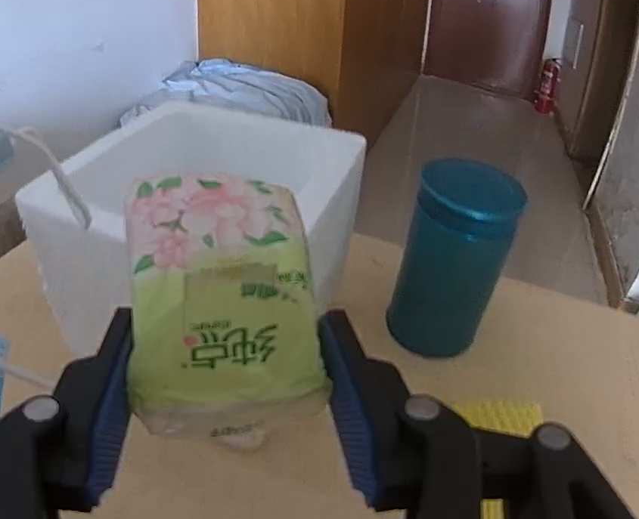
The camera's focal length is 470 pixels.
If you stretched a string from the spot at pixel (386, 196) straight to the green flowered tissue pack at (221, 284), how long would it be? A rough figure will do. -> Approx. 2.02 meters
What depth would a depth sensor at the camera report for the foam box at (81, 269)? A rough figure will do. -> Approx. 0.24 meters
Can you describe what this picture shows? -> A gripper holds a green and pink flowered pack above a light tabletop with a white foam box and a teal canister, and a hallway is visible behind.
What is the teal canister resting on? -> The light-coloured tabletop
which of the teal canister at (452, 254) and the green flowered tissue pack at (221, 284) does the camera see from farther away -> The teal canister
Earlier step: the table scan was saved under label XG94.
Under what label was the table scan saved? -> The table scan was saved under label XG94.
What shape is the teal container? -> It is a cylinder.
